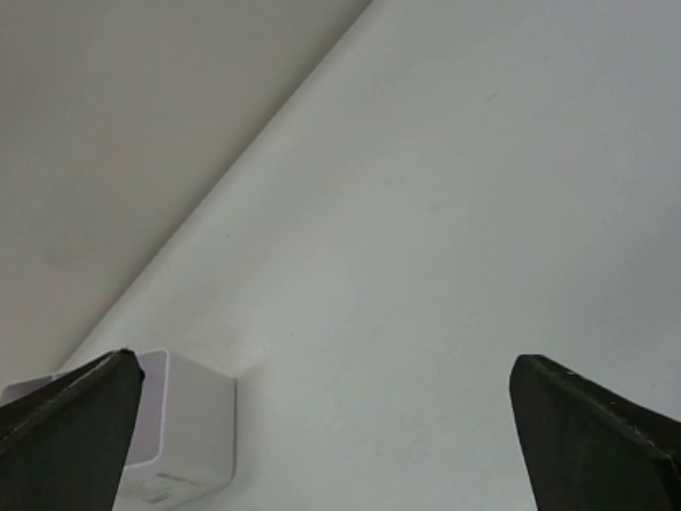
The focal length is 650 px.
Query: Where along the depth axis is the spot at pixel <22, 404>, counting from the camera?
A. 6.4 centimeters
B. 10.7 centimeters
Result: B. 10.7 centimeters
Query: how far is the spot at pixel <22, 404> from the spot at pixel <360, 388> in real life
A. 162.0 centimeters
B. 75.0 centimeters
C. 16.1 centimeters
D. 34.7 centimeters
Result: D. 34.7 centimeters
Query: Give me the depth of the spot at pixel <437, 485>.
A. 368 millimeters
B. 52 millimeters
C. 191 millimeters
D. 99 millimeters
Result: A. 368 millimeters
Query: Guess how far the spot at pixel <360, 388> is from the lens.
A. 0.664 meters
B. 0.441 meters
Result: B. 0.441 meters
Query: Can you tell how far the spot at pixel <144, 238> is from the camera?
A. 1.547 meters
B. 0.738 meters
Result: B. 0.738 meters
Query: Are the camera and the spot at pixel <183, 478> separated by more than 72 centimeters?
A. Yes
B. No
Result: B. No
